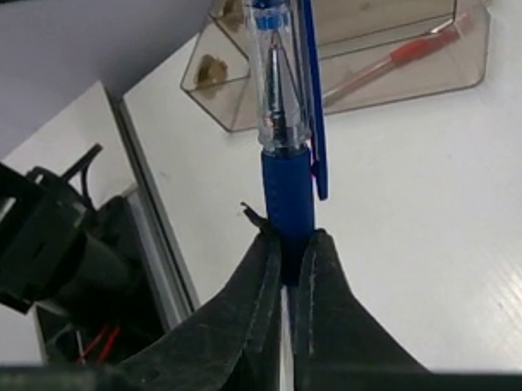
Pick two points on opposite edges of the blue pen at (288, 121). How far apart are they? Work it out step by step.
True span ≈ 1.3 cm
Endpoints: (258, 125), (321, 118)
Apparent span = √((321 − 258)² + (125 − 118)²) = 63 px
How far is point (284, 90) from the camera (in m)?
0.130
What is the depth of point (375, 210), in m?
0.449
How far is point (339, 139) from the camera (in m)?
0.505
